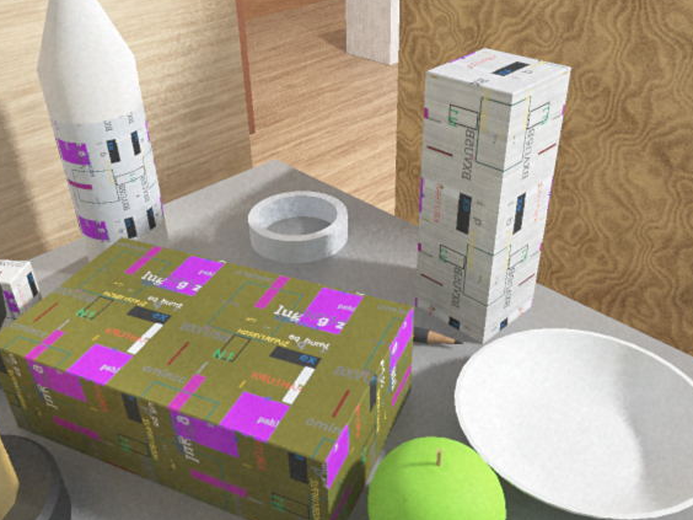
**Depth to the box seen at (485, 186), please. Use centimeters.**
about 46.4 centimeters

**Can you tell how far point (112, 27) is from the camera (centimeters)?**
about 52.3 centimeters

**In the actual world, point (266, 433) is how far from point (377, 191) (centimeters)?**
about 168.9 centimeters

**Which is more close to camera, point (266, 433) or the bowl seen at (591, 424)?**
point (266, 433)

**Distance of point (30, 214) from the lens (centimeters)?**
about 69.0 centimeters

